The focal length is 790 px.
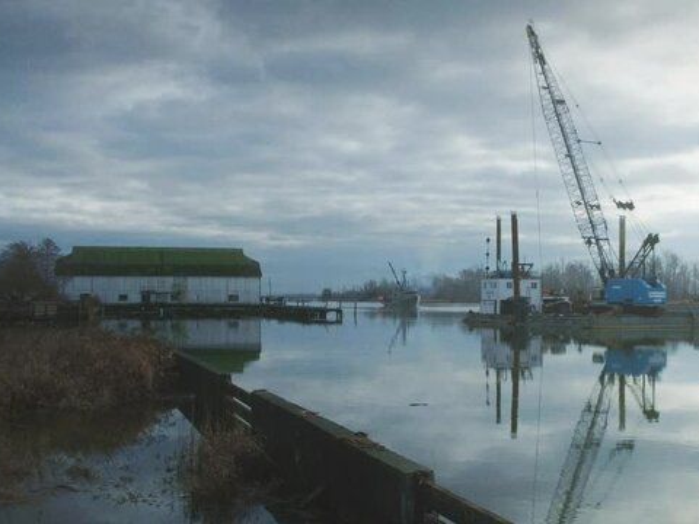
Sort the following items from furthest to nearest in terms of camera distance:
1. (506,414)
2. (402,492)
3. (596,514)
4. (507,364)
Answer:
(507,364), (506,414), (596,514), (402,492)

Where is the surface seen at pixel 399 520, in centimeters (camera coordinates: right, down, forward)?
(48, 247, 749)

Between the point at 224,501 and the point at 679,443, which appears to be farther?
the point at 679,443

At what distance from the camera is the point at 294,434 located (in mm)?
10369

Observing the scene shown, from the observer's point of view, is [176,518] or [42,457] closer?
[176,518]

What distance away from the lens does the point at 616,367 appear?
3315cm

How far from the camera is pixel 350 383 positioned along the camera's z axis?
2461 centimetres

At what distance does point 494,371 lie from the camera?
2961 cm

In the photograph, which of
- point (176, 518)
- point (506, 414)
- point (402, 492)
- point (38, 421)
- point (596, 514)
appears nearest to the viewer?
point (402, 492)

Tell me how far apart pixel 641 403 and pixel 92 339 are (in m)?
15.1

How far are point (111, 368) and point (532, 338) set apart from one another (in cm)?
3808

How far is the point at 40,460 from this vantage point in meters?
11.9

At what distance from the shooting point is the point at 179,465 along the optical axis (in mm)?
11045

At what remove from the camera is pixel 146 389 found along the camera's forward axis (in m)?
18.8

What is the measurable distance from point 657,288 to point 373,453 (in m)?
61.9

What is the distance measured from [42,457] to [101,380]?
18.6ft

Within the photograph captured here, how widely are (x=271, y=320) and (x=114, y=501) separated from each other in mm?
68441

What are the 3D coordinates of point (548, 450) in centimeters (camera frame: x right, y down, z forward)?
(379, 359, 1492)

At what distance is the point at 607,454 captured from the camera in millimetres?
14793

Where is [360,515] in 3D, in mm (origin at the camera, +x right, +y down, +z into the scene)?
(119, 2740, 8468)

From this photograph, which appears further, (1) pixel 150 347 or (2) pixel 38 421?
(1) pixel 150 347

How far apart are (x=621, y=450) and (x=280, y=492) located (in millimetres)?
8131

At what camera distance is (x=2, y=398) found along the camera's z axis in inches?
617
